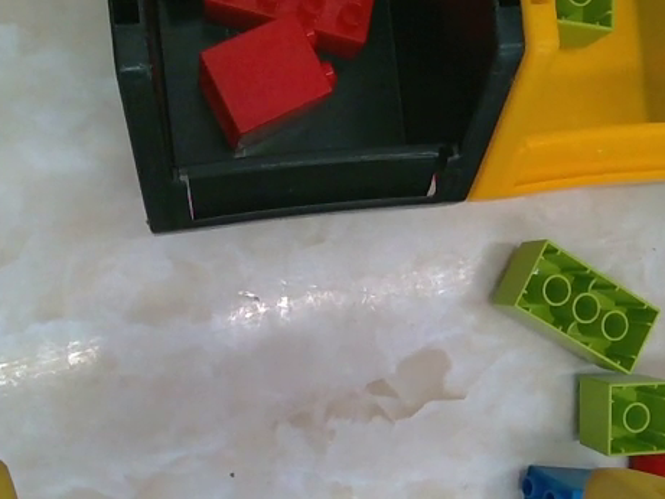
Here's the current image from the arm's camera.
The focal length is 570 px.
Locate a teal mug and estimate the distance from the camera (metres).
Not in the image
Where in the image can you see an orange bin?
x=621, y=153
What's the camera depth reading for pixel x=300, y=42 in metres?
0.208 m
Estimate the real-world distance between the long lime brick at x=576, y=306 and pixel x=270, y=359. Use metres.
0.136 m
Need depth of pixel x=181, y=84 from the camera. Use metres.
0.229 m
